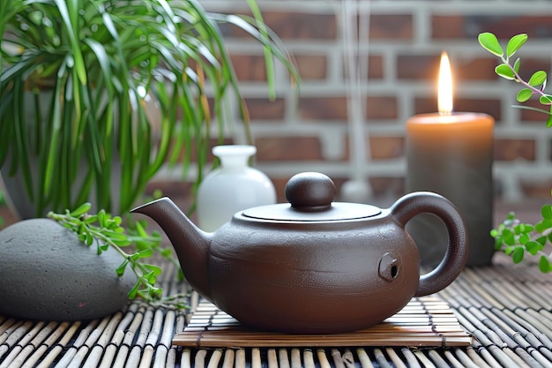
In terms of depth, which comes first from the camera: the lit candle at 452,173 or the green sprig at 120,240? Tell me briefly. The green sprig sits closer.
Estimate the real-world distance between the lit candle at 452,173 and the bamboo mat at 387,334. Roughly is fine. Tell me briefly. Straight line: 228 mm.
Judge whether the white ceramic vase lies more than 300 mm away from the camera. Yep
